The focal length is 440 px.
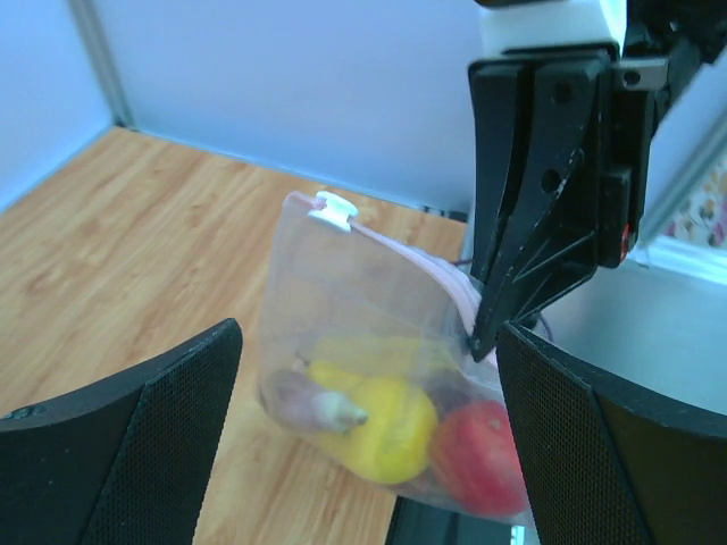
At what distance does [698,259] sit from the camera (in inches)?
30.08

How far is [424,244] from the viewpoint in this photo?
2.405 feet

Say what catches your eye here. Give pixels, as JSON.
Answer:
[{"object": "red apple", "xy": [483, 455]}, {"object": "purple onion", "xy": [298, 397]}, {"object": "yellow fruit", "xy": [386, 426]}, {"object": "bag", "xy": [342, 308]}]

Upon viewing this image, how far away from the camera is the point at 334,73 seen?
2.321 ft

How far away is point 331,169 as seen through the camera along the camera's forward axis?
0.850m

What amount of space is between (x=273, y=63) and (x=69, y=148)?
1.361 ft

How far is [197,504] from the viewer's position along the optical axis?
0.114 meters

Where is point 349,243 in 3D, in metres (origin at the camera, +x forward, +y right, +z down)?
(0.159, -0.008, -0.011)

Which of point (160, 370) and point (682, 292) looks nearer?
point (160, 370)

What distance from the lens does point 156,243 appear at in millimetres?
681

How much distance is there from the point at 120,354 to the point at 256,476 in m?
0.238

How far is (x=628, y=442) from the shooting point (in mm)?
74

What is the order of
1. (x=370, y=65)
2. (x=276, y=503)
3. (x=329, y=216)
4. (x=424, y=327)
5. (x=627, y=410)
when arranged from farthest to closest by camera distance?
(x=370, y=65), (x=276, y=503), (x=424, y=327), (x=329, y=216), (x=627, y=410)

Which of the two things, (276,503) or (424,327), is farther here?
(276,503)

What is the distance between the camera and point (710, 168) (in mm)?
641

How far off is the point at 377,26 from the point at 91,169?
1.814ft

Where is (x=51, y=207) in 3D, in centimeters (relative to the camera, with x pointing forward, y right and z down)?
(70.9, -51.7, -11.1)

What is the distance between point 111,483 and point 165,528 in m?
0.028
